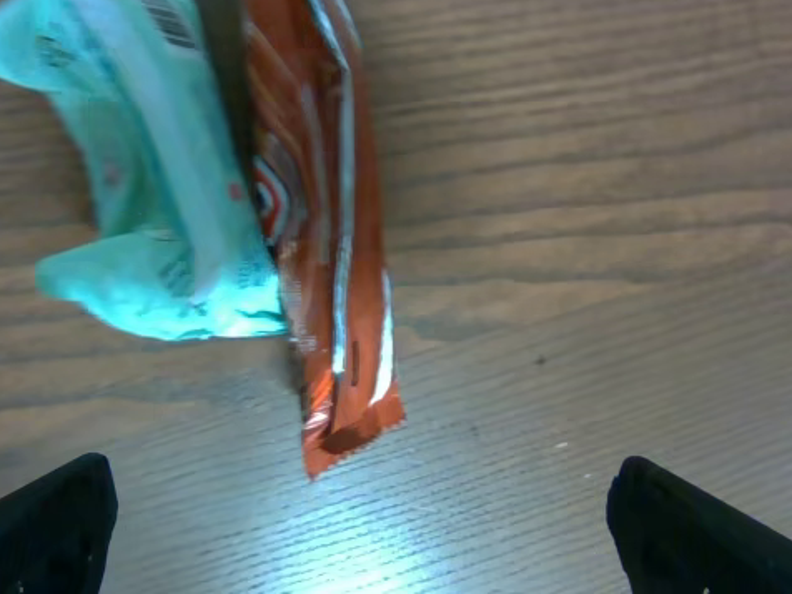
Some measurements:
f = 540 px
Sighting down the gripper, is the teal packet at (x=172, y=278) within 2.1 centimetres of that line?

no

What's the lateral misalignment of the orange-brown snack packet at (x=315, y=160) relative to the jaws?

Should be 1.2 centimetres to the left.

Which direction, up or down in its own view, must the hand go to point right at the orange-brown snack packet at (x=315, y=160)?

Go up to aim at the orange-brown snack packet at (x=315, y=160).

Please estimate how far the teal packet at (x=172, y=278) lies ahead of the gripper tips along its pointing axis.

Something like 6.4 centimetres.

